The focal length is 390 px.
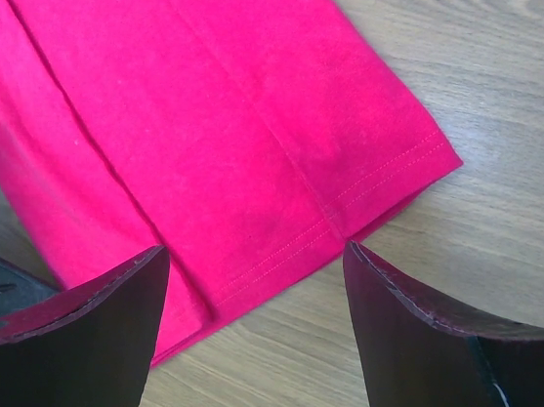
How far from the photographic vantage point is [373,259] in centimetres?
12.3

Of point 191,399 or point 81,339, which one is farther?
point 191,399

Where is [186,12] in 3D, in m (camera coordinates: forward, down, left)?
(0.239, -0.120, 0.054)

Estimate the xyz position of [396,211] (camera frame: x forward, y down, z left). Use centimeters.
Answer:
(21.5, 0.4, -6.9)

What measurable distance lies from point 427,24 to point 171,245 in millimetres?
202

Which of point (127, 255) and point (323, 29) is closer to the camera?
point (323, 29)

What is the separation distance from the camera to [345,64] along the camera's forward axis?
0.696 ft

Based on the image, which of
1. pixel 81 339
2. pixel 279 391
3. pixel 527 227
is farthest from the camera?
pixel 279 391

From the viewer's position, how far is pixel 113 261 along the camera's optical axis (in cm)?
27.5

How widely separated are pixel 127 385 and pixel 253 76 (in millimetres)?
179

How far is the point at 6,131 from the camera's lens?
30.2 cm

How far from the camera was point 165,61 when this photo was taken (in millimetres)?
248

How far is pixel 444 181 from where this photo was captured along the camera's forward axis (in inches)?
8.11

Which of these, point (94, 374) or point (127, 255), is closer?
point (94, 374)

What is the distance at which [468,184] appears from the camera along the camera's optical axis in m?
0.20

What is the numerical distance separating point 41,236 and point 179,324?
0.14 meters

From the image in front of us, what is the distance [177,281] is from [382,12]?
204 millimetres

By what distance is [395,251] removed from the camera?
218mm

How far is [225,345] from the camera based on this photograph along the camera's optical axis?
25.9 centimetres

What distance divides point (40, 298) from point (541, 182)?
325mm

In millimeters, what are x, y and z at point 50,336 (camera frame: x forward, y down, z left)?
(69, 24, 40)

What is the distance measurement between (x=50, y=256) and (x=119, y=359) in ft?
0.79

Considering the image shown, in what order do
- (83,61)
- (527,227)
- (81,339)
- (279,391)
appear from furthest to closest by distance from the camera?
(83,61) > (279,391) > (527,227) > (81,339)
